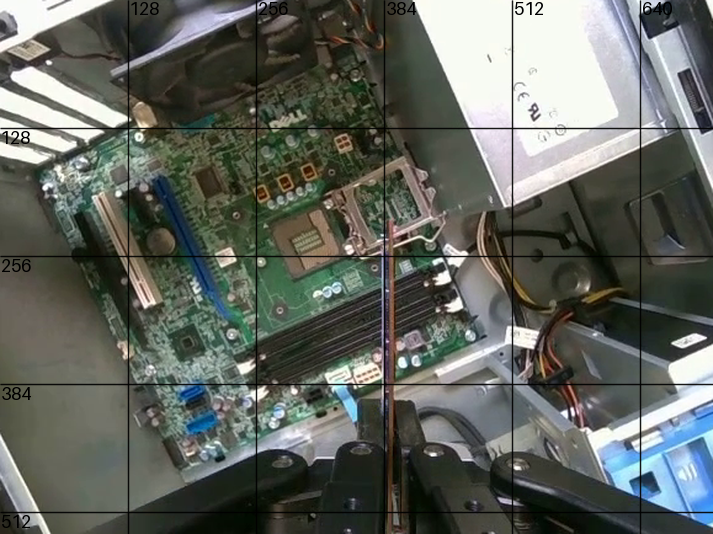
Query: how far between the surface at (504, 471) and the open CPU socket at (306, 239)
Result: 260 mm
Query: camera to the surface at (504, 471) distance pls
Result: 105 mm
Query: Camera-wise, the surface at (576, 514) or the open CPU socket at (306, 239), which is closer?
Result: The surface at (576, 514)
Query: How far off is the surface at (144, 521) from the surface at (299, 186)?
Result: 280 mm
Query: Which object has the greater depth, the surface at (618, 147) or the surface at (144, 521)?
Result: The surface at (618, 147)
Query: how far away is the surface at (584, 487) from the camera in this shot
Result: 97 mm
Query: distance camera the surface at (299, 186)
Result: 347 mm
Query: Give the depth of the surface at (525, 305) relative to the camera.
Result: 350 mm
